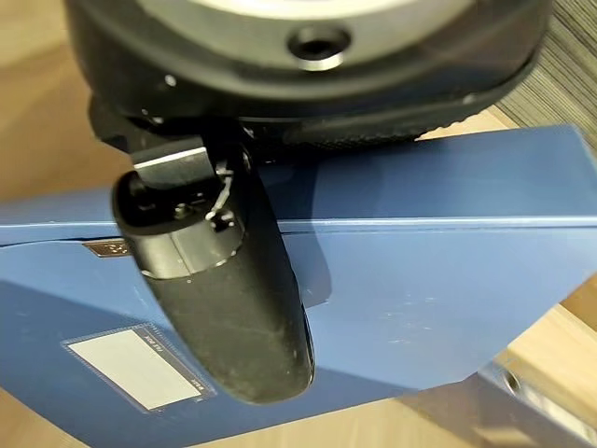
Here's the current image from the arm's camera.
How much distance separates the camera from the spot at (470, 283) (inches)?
3.6 inches.
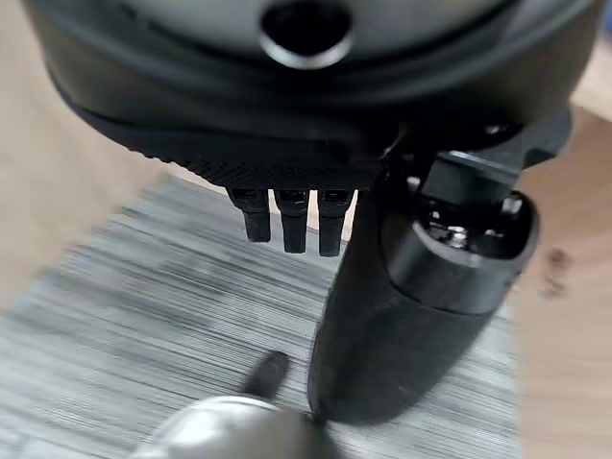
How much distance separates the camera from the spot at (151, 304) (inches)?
22.7 inches.
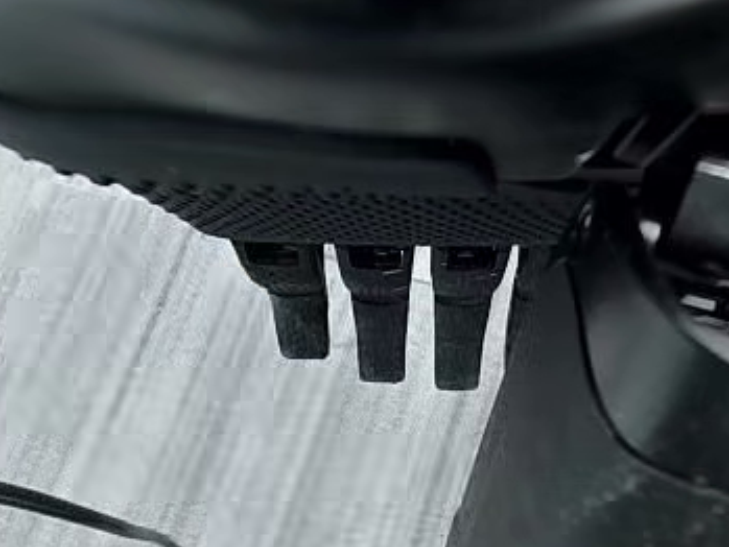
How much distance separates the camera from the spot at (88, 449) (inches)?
25.4 inches.
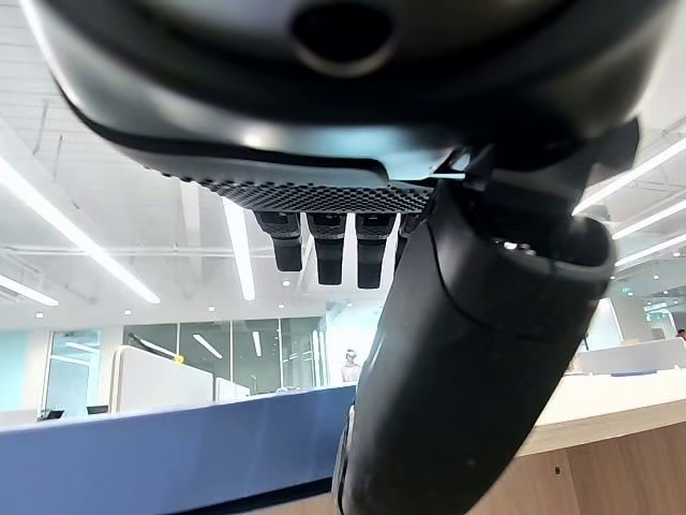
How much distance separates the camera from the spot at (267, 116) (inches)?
2.0 inches.
